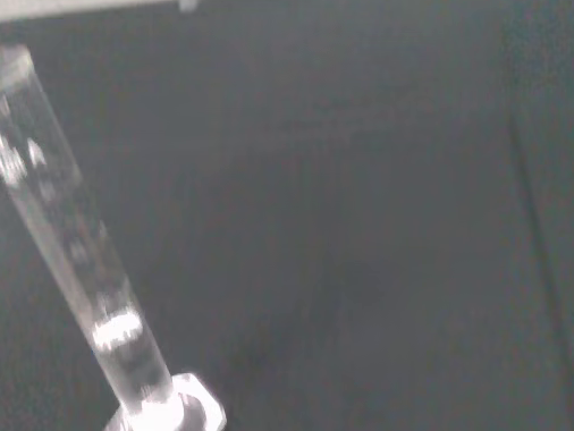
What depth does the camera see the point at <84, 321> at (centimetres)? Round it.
It's roughly 29cm from the lens.
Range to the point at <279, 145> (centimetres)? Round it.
Approximately 55cm.
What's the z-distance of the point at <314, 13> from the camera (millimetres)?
Looks like 745mm.
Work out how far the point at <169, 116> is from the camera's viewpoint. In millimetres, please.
Maybe 623mm.
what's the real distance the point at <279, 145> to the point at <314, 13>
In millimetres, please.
About 257mm.
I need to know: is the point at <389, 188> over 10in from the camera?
Yes
